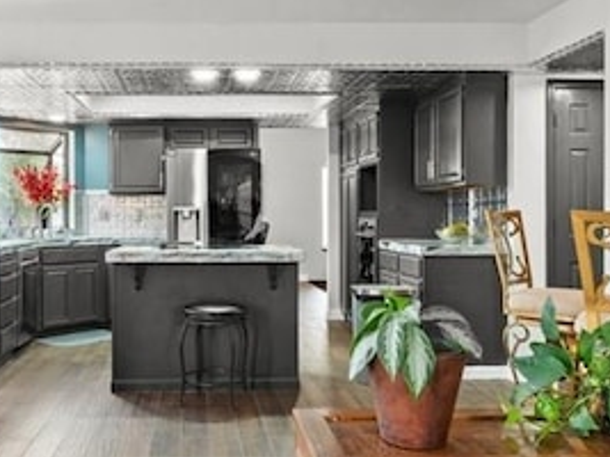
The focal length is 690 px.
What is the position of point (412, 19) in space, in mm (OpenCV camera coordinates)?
(706, -1427, 4793)

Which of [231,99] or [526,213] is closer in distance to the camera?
[526,213]

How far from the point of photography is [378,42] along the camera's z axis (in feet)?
15.9

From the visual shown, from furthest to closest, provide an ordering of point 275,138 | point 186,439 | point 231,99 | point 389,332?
point 275,138 → point 231,99 → point 186,439 → point 389,332

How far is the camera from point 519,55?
5.00 m

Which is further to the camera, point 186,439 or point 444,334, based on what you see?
point 186,439

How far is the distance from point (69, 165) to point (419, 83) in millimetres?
4047

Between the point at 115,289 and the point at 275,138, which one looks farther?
the point at 275,138

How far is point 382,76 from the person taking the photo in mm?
5241

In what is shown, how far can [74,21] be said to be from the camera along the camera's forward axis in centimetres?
451

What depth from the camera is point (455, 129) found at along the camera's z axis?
548 cm

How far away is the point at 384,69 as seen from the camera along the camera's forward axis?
4905 millimetres

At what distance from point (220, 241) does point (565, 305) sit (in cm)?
325

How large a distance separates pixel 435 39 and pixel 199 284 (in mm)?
2343

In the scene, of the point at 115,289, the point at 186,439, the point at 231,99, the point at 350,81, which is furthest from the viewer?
the point at 231,99

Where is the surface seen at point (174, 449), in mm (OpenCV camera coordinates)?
(-664, 1101, 3433)

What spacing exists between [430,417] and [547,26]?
13.3 ft

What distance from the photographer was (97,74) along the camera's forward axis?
4897 millimetres

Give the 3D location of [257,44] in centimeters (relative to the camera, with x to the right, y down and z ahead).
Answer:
(-34, -126, 469)

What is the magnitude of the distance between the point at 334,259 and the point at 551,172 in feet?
9.25

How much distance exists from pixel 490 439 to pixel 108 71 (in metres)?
4.10

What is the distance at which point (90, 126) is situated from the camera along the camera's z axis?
7.60 m

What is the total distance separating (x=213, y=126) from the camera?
297 inches
